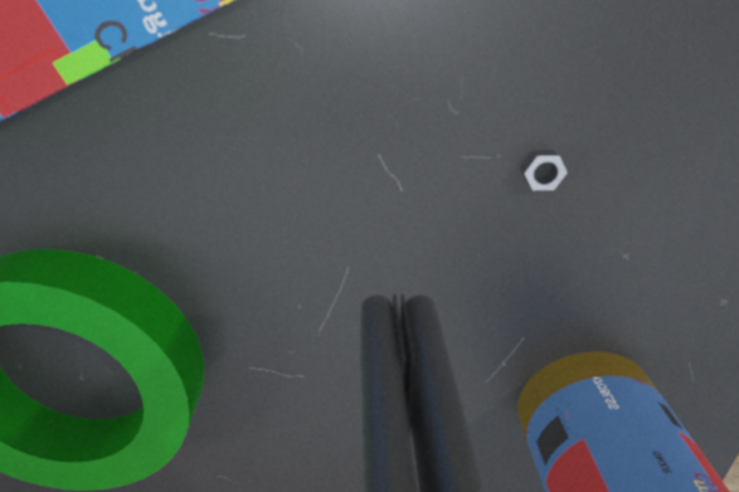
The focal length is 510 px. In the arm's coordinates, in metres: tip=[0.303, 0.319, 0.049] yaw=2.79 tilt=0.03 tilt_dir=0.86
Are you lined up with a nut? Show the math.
Nut: at (548, 179)
Going straight down, the gripper lands at: (380, 183)
Gap right in the picture ≈ 0.060 m
Gap up in the picture ≈ 0.003 m
Picture right, in the arm's axes = (cos(yaw), sin(yaw)) = (cos(2.79), sin(2.79)) = (-0.939, 0.344)
Picture up, in the arm's axes = (-sin(yaw), cos(yaw)) = (-0.344, -0.939)
Move = gap right × picture right + gap up × picture up = 0.060 × (-0.939, 0.344) + 0.003 × (-0.344, -0.939) = (-0.057, 0.018) m
New position = tip + move = (0.303, 0.319) + (-0.057, 0.018) = (0.246, 0.337) m
Length of the move = √((-0.057)² + 0.018²) = 0.060 m
Lined up (within 0.02 m)? 0.060 ≥ 0.02, so no
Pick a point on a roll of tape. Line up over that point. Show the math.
Roll of tape: at (95, 315)
Going straight down, the gripper lands at: (380, 183)
Gap right in the picture ≈ -0.106 m
Gap up in the picture ≈ -0.042 m
Picture right, in the arm's axes = (cos(yaw), sin(yaw)) = (cos(2.79), sin(2.79)) = (-0.939, 0.344)
Picture up, in the arm's axes = (-sin(yaw), cos(yaw)) = (-0.344, -0.939)
Move = gap right × picture right + gap up × picture up = -0.106 × (-0.939, 0.344) + (-0.042) × (-0.344, -0.939) = (0.114, 0.003) m
New position = tip + move = (0.303, 0.319) + (0.114, 0.003) = (0.417, 0.322) m
Length of the move = √(0.114² + 0.003²) = 0.114 m
Already lined up (within 0.02 m)? 0.114 ≥ 0.02, so no
